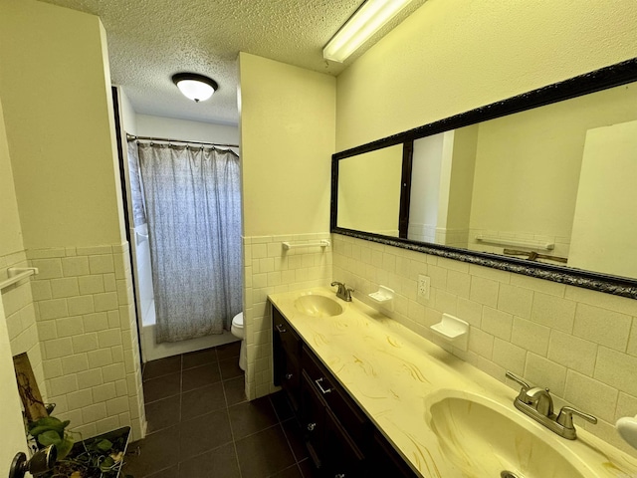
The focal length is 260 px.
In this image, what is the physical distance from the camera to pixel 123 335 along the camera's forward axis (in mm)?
1521

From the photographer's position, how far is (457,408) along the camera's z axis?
946 mm

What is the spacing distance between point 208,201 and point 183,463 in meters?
2.02

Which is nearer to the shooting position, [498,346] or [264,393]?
[498,346]

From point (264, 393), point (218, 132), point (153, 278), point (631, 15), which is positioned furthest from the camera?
point (218, 132)

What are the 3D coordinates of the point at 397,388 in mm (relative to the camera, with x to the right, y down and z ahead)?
(300, 567, 973)

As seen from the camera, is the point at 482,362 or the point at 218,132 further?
the point at 218,132

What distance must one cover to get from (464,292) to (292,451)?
4.56 ft

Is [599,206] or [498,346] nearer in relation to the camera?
[599,206]

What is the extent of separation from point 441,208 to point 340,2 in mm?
1105

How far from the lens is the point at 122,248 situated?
1.46 metres

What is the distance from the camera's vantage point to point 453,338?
1090mm

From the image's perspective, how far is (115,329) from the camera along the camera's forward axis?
150 cm

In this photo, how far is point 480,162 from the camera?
1.09 meters

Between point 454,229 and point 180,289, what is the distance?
2.44 meters

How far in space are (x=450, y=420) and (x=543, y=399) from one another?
303 millimetres

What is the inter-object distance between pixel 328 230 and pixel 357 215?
342 mm

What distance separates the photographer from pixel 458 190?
3.90 ft

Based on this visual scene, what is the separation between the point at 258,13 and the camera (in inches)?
51.2

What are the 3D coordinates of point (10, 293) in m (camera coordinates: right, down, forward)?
(-1.38, 0.24, 1.15)

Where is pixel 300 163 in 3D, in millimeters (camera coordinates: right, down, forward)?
(-136, -555, 1897)

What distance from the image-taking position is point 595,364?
2.53ft

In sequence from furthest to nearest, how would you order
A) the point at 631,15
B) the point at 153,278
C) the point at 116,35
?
the point at 153,278 > the point at 116,35 > the point at 631,15
